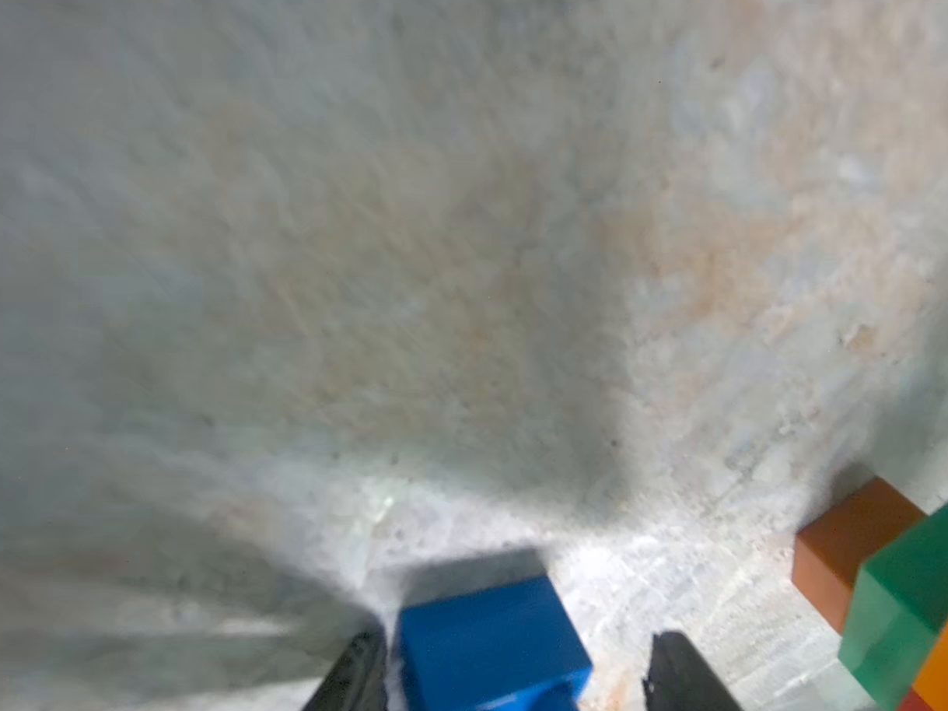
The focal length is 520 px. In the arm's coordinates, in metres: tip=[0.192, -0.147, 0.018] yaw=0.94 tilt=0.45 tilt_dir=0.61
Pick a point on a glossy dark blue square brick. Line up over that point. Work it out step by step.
Glossy dark blue square brick: at (488, 653)
Where the gripper would land: (516, 651)
Gap right in the picture ≈ -0.006 m
Gap up in the picture ≈ 0.004 m
Picture right, in the arm's axes = (cos(yaw), sin(yaw)) = (cos(0.94), sin(0.94)) = (0.590, 0.808)
Picture up, in the arm's axes = (-sin(yaw), cos(yaw)) = (-0.808, 0.590)
Move = gap right × picture right + gap up × picture up = -0.006 × (0.590, 0.808) + 0.004 × (-0.808, 0.590) = (-0.007, -0.002) m
Goal = tip + move = (0.192, -0.147) + (-0.007, -0.002) = (0.185, -0.149) m
Length of the move = √((-0.007)² + (-0.002)²) = 0.007 m
Already lined up (within 0.02 m)? 0.007 < 0.02, so yes
